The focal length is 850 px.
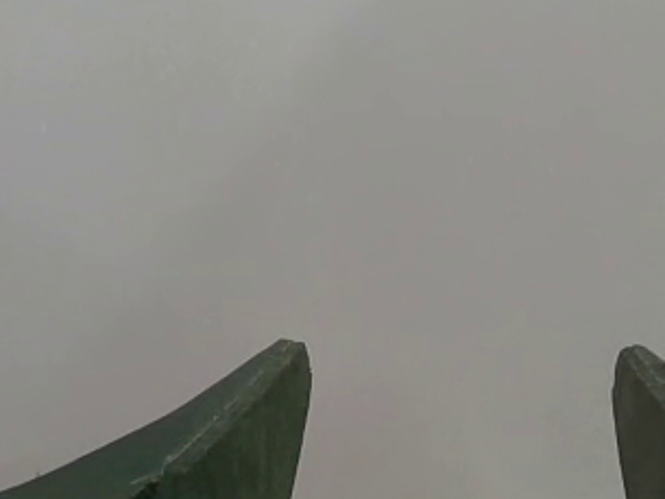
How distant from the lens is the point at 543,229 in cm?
51.7

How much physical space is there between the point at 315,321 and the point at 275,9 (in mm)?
188

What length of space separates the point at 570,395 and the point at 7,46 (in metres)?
0.398

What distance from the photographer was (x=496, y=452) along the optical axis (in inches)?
22.33

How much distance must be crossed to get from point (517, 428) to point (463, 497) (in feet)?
0.210

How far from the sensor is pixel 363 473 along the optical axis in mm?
574

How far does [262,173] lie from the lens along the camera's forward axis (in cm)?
51.1

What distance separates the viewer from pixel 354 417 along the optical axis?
561mm

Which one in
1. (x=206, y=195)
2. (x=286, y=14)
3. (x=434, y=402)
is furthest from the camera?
(x=434, y=402)

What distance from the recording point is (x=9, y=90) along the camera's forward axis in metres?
0.501

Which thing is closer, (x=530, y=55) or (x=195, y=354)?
(x=530, y=55)

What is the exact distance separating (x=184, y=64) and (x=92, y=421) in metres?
0.234

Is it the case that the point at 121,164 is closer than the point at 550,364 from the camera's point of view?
Yes

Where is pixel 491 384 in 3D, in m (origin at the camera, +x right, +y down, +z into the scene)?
(0.105, 0.090, 0.552)

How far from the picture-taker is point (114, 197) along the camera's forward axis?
518mm

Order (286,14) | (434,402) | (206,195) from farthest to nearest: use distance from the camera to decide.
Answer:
(434,402), (206,195), (286,14)

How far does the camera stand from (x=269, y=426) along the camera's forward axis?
126mm

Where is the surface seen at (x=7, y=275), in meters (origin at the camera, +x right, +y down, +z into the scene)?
(-0.189, 0.016, 0.535)

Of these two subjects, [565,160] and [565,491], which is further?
[565,491]

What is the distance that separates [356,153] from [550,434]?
0.234 m

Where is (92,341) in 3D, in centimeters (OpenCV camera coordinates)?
(-14.4, 5.6, 54.7)

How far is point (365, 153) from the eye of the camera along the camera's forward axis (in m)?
0.506

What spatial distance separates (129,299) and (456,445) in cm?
23.0
